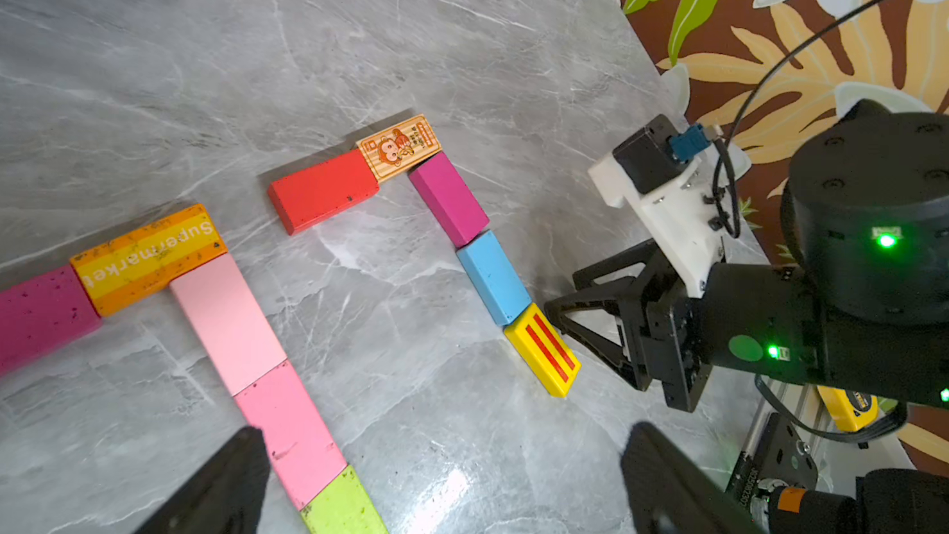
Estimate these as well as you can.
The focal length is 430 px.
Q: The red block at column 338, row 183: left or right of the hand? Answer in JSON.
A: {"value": "left"}
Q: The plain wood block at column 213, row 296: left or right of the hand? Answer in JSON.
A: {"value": "left"}
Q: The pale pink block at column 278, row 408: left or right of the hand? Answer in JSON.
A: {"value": "left"}
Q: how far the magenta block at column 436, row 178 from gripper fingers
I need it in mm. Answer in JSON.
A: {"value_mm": 219}
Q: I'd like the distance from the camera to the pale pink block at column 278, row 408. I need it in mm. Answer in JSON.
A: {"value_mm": 213}
